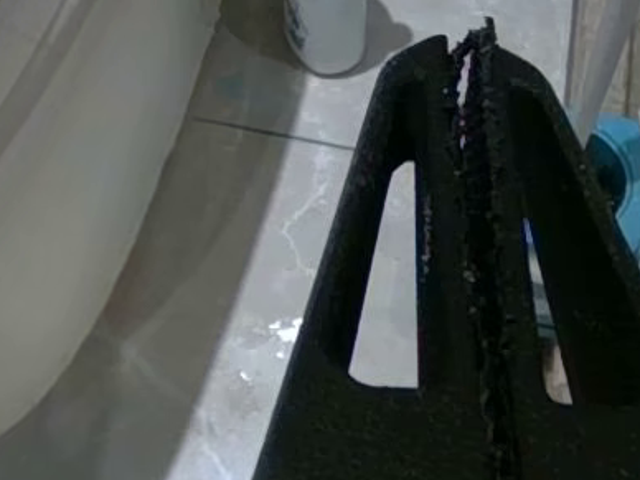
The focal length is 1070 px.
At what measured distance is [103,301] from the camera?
2.467ft

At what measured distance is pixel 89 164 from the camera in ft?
2.264

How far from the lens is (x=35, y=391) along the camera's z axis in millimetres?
714

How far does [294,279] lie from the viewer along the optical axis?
2.532 ft

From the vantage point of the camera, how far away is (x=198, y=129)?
2.707ft

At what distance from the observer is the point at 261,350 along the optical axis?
749 mm

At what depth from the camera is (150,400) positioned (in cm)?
73.5

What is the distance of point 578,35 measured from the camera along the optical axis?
856mm

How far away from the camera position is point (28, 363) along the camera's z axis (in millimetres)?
693
